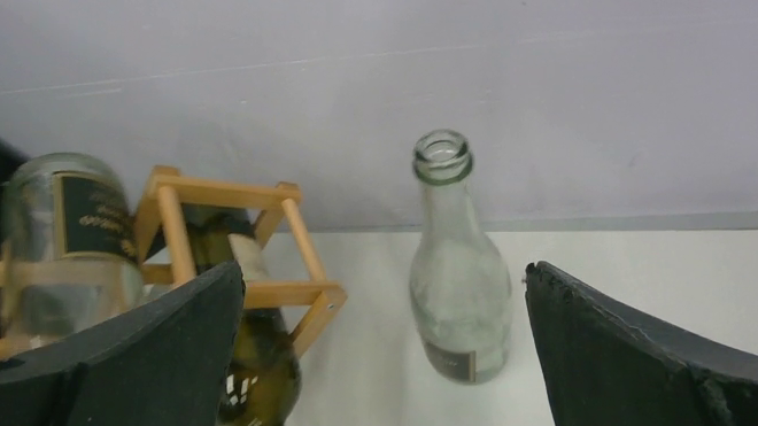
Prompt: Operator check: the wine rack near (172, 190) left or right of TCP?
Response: Left.

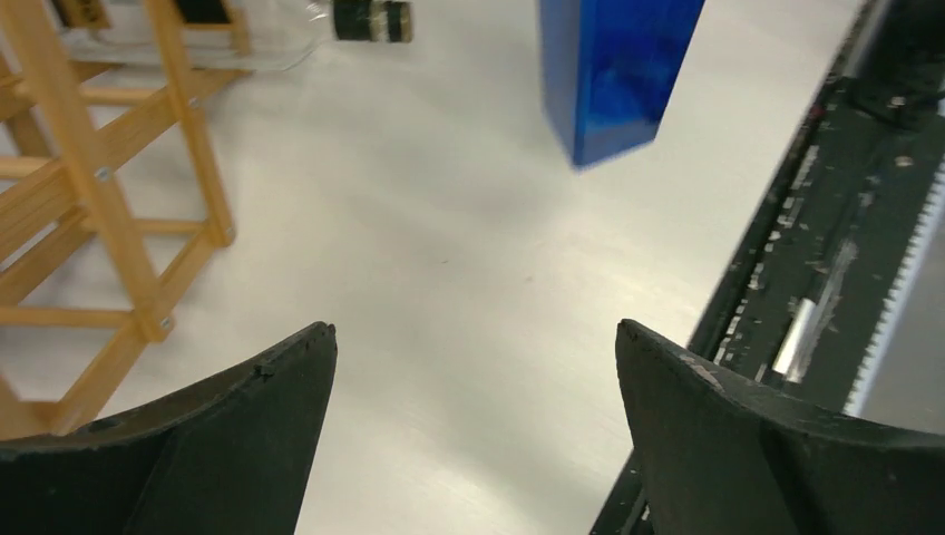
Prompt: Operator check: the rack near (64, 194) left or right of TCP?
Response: Left.

